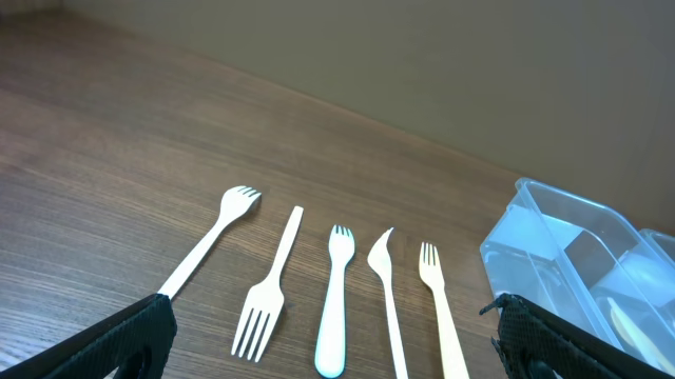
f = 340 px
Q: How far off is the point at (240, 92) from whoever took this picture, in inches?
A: 21.3 in
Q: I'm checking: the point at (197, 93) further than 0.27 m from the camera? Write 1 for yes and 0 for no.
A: 1
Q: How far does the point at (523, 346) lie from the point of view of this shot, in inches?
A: 3.3 in
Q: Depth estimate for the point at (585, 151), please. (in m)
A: 0.595 m
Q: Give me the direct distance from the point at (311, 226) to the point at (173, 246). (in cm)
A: 13.1 cm
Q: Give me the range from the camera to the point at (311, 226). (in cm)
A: 35.4 cm
